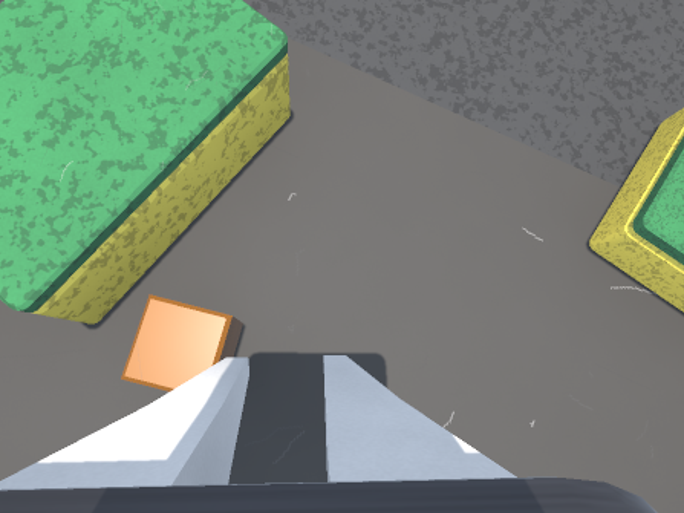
> Quick check: fingertips to the sponge near x=92, y=138, along the approach axis, how far, in centimetres?
about 1.6 cm
> how far in front of the tool tip is the spot at pixel x=568, y=163, along the approach
In centimetres, please.
about 6.4 cm
> Quick one: is the spot at pixel x=568, y=163 leftward of the tool tip? True or false?
false
